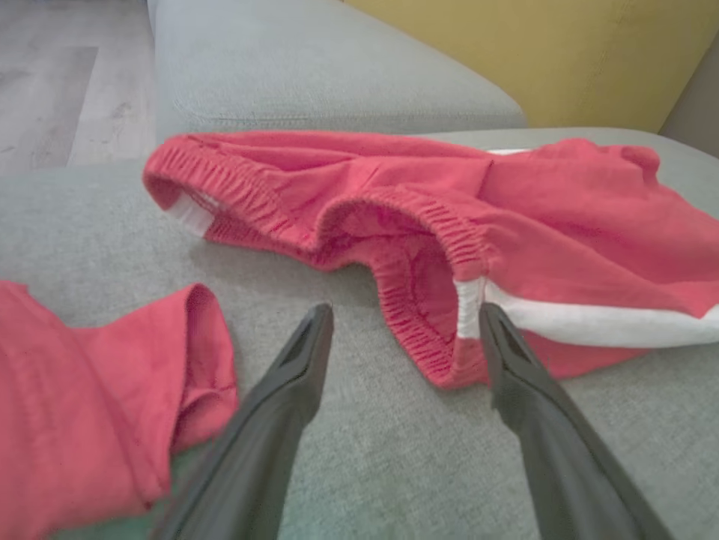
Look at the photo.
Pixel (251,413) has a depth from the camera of 70 millimetres.
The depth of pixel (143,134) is 1120 millimetres.
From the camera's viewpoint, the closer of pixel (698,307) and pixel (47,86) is pixel (698,307).
